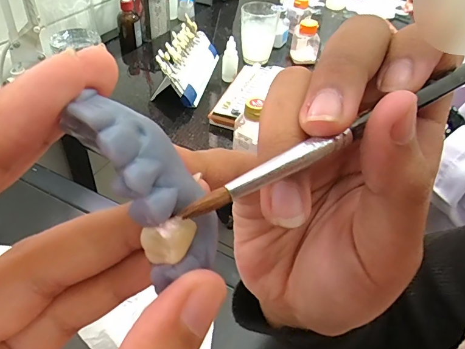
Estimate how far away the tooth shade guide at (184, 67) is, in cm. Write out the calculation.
Opposite edges: (189, 17), (151, 100)
Real size ≈ 14.6 cm
Size in the image = √((189 - 151)² + (100 - 17)²) = 91 px
Focal length ≈ 360 px
Depth = focal length · real size / size in the image = 360 · 14.6 / 91 = 57.8 cm
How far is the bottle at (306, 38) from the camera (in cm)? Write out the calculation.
Opposite edges: (310, 17), (301, 65)
Real size ≈ 8.6 cm
Size in the image = √((310 - 301)² + (65 - 17)²) = 49 px
Depth = focal length · real size / size in the image = 360 · 8.6 / 49 = 63.2 cm
